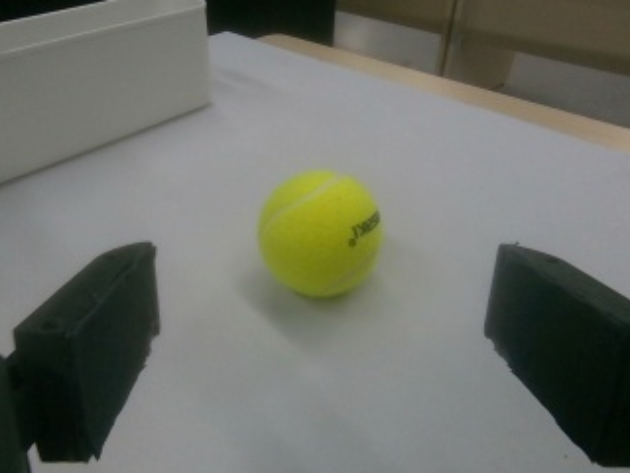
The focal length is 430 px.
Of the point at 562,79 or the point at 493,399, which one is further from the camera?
the point at 562,79

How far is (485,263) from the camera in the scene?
0.270 meters

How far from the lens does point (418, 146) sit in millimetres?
380

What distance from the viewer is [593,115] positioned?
2007 mm

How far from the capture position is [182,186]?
0.330m

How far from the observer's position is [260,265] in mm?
265

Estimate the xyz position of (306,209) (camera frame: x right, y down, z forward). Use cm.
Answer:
(-0.5, -1.3, 20.7)

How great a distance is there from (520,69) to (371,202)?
2.589 metres

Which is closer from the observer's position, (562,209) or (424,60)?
(562,209)

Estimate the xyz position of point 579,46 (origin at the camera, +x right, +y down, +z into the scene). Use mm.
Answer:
(896, -647, 1518)

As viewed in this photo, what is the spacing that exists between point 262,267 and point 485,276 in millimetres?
133

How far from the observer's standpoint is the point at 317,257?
0.678 ft

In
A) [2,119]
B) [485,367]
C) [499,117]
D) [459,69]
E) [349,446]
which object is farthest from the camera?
[459,69]

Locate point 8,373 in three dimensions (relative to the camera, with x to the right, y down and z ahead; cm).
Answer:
(-4.3, 1.9, 5.6)

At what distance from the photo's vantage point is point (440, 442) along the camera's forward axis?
186 millimetres

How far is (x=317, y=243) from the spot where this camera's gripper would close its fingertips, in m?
0.092

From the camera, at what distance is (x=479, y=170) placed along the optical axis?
1.150ft

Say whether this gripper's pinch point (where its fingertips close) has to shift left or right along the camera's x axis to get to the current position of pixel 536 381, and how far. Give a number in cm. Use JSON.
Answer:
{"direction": "right", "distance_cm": 4.2}

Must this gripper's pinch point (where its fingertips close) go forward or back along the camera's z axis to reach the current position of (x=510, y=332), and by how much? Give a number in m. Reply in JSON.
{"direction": "back", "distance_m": 0.021}

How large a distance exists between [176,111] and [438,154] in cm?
24.9

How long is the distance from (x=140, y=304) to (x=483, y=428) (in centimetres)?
16.8

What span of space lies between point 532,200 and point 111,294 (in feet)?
1.044

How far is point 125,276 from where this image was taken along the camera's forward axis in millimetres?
75

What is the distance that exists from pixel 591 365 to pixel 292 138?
1.123ft

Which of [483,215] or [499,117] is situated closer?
[483,215]

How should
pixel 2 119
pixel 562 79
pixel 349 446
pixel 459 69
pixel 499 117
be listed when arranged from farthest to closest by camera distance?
pixel 562 79
pixel 459 69
pixel 499 117
pixel 2 119
pixel 349 446

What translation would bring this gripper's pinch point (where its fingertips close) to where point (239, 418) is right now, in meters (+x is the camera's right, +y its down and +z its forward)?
(-0.034, 0.075, 0.077)
